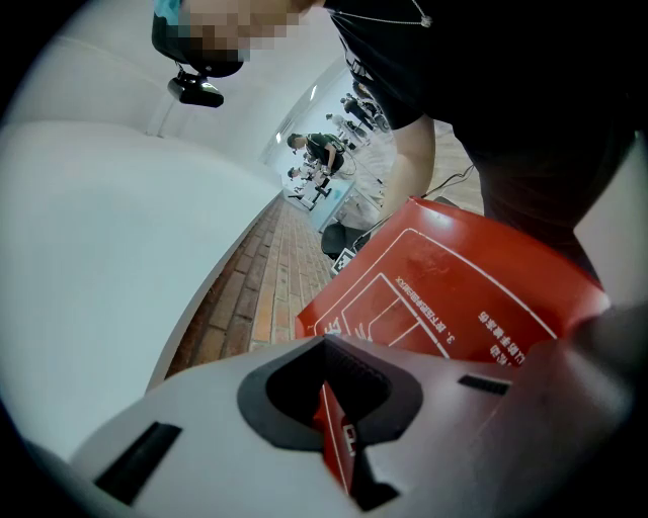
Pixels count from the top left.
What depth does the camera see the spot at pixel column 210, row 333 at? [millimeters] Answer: 281
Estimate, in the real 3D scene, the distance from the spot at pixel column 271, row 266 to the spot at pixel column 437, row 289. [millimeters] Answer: 672
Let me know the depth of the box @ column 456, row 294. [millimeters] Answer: 65
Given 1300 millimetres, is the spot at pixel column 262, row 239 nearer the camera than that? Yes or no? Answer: Yes
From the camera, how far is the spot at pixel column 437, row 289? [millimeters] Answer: 75
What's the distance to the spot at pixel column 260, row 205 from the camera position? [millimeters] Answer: 861
